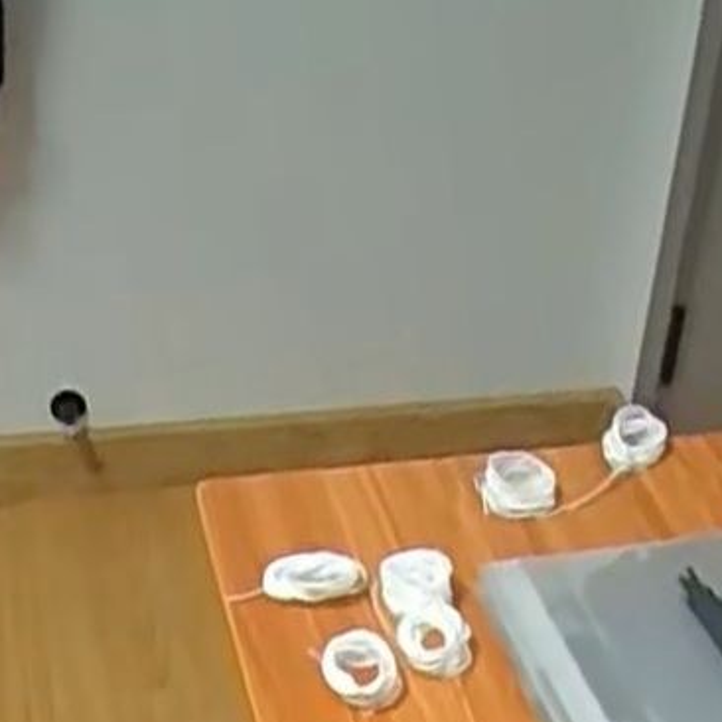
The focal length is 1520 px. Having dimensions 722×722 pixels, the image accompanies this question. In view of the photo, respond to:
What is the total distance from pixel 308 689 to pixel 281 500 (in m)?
0.14

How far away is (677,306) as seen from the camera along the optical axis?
6.554ft

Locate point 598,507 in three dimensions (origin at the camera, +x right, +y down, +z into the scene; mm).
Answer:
(108, 67, 686)

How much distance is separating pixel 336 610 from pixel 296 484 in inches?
3.52

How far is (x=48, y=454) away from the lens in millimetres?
2036

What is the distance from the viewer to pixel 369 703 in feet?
1.82

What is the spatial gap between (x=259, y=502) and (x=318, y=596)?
0.08m

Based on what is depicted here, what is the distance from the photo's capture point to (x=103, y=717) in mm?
1710

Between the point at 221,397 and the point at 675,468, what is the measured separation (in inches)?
57.35

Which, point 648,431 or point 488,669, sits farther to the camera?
point 648,431

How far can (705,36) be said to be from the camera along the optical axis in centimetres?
198.2

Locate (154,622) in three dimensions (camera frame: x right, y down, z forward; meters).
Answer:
(-0.241, 0.306, 1.778)

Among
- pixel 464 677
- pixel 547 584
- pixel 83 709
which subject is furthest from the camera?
pixel 83 709

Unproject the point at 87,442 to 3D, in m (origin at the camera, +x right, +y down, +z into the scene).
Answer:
(-0.366, 0.111, 2.057)

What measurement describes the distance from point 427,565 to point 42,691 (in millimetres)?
1230

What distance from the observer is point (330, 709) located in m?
0.55

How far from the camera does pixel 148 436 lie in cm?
212.3

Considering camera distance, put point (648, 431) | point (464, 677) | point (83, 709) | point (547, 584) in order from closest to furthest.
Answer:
point (464, 677)
point (547, 584)
point (648, 431)
point (83, 709)

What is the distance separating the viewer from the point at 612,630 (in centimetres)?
61.6

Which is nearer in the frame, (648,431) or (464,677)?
(464,677)

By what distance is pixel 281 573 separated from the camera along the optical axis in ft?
2.00

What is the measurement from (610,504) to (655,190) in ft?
5.89
